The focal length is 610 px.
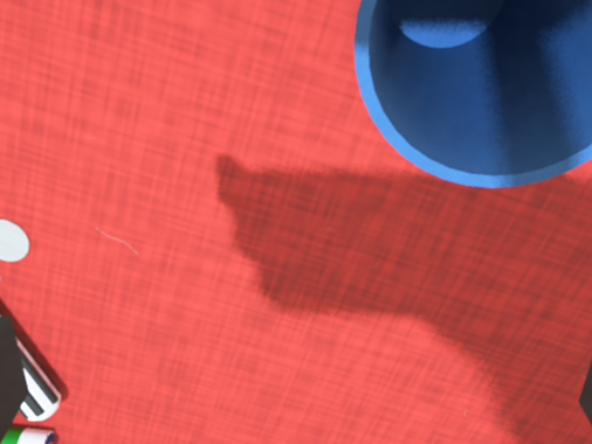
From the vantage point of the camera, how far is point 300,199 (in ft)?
0.812

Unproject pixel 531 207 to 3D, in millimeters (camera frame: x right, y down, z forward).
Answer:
(94, -6, 243)

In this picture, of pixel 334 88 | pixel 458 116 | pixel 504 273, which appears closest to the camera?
pixel 458 116

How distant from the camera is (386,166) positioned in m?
0.239

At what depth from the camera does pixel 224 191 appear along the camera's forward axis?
0.248 meters

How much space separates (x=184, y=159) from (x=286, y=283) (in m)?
0.070

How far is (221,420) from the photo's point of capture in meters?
0.309

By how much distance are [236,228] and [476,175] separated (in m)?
0.135

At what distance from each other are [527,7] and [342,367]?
17.5cm

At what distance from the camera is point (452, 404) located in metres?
0.294

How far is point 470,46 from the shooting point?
206 millimetres

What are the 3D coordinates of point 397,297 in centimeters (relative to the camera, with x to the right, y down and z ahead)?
(4.4, 3.3, 26.7)

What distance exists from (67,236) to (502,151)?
19.0 cm

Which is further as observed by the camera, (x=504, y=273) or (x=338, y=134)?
(x=504, y=273)

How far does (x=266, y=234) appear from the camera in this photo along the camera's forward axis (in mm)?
256

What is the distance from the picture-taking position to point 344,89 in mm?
225

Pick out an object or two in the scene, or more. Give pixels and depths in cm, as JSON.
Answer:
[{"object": "cup", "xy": [511, 54], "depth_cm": 18.4}, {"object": "coin", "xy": [5, 240], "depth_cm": 26.4}, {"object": "battery", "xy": [27, 443], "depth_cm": 30.9}]

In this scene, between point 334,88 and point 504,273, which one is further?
point 504,273
